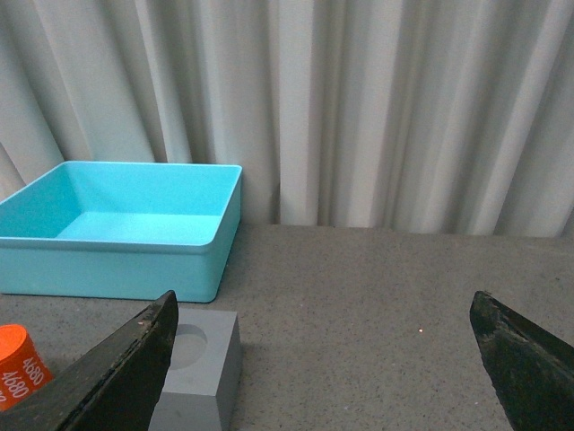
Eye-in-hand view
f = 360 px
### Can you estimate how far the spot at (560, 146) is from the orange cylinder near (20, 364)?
Approx. 29.7 in

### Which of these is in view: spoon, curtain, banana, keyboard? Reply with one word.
Curtain

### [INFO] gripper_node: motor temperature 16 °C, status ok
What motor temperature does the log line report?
16 °C

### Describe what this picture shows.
A turquoise open bin, a gray block with a round recess and an orange cylindrical object sit on a brownish table in front of pale curtains, with dark gripper fingers at the lower edges.

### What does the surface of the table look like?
It is a grayish brown with a fine, speckled, grainy texture.

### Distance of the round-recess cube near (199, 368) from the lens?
Approx. 11.8 in

